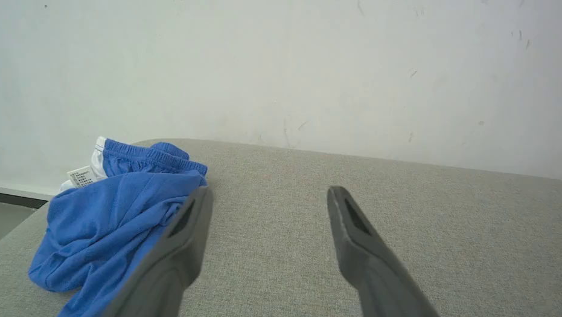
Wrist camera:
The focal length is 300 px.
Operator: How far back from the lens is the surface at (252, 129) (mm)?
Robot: Roughly 664 mm from the viewpoint.
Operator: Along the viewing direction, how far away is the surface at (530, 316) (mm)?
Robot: The surface at (530, 316) sits about 241 mm away.
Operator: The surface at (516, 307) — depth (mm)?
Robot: It's roughly 247 mm from the lens.
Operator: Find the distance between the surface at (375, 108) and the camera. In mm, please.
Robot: Somewhere near 597 mm.
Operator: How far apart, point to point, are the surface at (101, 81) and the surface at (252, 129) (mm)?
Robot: Straight line: 358 mm.
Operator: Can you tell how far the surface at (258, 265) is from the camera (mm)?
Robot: Depth: 277 mm.
